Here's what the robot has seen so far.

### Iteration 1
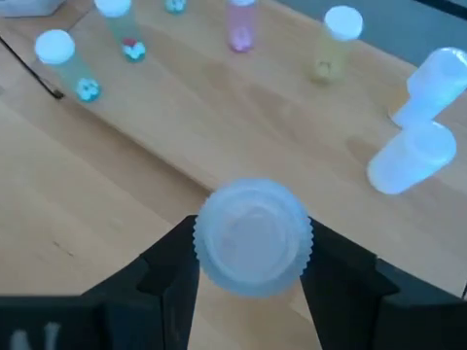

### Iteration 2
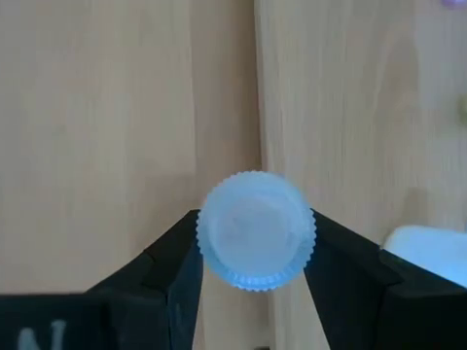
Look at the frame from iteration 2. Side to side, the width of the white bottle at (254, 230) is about 1.3 inches.
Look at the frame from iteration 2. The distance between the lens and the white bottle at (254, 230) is 3.3 inches.
